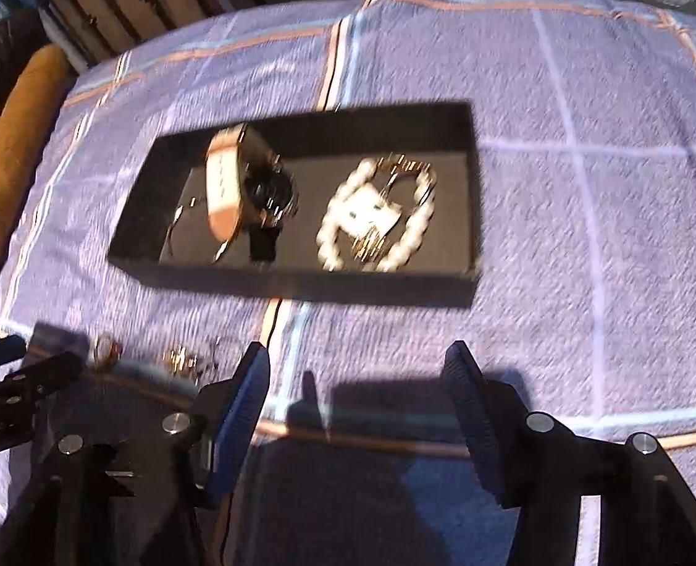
Prompt: what's the real distance the point at (248,324) to the point at (113,212)
Response: about 6.2 inches

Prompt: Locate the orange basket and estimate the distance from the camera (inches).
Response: not in this picture

Prompt: Can the camera see the tray right now? Return a boolean.
Response: true

Prompt: Say whether the point at (74,188) sits closer to the lens than the point at (244,527) does. Return a boolean.
Response: false

